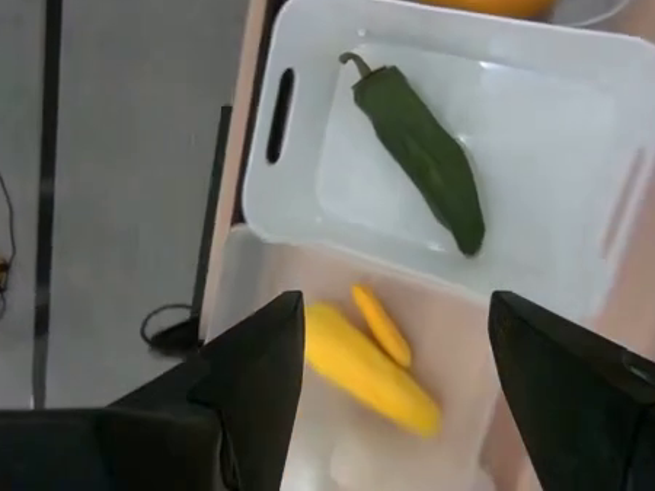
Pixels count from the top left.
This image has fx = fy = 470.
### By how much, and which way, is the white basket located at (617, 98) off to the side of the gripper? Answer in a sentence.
Taken left-right from the claw, the white basket located at (617, 98) is located 0.136 m right.

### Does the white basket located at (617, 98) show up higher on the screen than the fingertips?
Yes.

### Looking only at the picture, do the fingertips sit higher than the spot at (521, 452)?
Yes.

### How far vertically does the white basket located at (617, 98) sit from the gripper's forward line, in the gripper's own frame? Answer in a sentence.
In the eye-in-hand camera, the up/down gap between the gripper's aim and the white basket located at (617, 98) is 0.037 m up.

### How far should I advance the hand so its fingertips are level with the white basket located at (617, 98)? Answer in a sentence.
Moving straight along its axis, the tool tip reaches the level of the white basket located at (617, 98) after 0.174 m.

